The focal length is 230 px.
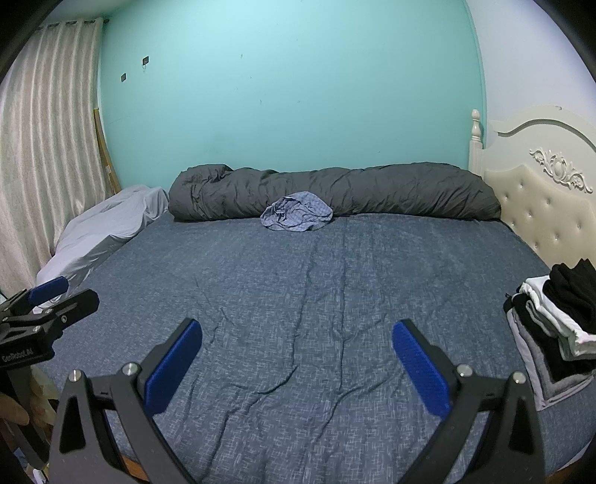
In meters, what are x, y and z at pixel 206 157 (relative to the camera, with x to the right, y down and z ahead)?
(-0.599, -0.635, 1.326)

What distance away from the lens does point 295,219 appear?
38.27 inches

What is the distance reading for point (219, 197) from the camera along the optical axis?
40.73 inches

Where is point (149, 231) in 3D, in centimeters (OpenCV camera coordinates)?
(-81.5, -12.3, 106.9)

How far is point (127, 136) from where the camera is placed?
4.187ft

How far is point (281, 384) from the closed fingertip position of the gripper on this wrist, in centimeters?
36.7

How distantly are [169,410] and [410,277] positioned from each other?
72.8 centimetres

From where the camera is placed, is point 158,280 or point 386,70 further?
point 386,70

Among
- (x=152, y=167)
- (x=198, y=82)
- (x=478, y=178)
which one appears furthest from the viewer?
(x=152, y=167)

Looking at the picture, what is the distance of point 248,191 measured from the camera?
1.034 meters

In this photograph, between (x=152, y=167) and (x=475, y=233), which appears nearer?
(x=475, y=233)

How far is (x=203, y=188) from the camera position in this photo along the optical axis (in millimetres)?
1072

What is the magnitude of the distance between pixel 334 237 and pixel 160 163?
1.406 metres

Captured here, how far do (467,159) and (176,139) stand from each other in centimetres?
192.8

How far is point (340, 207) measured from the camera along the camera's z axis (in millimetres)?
992

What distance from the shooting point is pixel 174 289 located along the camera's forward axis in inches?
26.37

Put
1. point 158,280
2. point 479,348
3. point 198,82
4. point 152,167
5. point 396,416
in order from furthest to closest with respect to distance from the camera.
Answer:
point 152,167 > point 198,82 > point 158,280 > point 479,348 > point 396,416

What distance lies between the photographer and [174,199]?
1045 mm

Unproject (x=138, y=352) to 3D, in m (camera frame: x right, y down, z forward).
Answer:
(-0.415, 0.258, 0.448)

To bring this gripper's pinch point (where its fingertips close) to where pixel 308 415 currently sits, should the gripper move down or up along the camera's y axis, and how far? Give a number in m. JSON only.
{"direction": "down", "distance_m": 0.264}

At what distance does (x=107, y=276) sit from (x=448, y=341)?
4.003 feet

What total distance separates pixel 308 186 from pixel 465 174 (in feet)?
2.703

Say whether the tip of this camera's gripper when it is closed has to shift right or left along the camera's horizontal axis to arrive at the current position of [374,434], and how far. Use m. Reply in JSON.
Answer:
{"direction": "right", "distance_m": 0.133}

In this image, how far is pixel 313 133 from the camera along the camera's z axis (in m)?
1.171

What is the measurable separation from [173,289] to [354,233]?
0.705m

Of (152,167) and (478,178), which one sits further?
(152,167)

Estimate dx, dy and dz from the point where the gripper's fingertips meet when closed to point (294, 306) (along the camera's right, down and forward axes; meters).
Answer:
(-0.008, 0.102, 0.459)
